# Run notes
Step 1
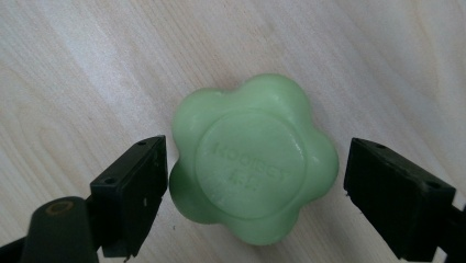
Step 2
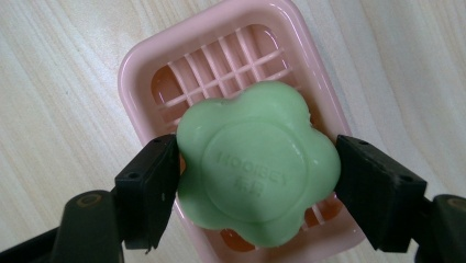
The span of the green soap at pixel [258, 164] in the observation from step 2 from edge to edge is 2.1 in.
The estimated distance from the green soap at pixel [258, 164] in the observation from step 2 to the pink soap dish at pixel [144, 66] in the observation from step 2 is 2.7 in.
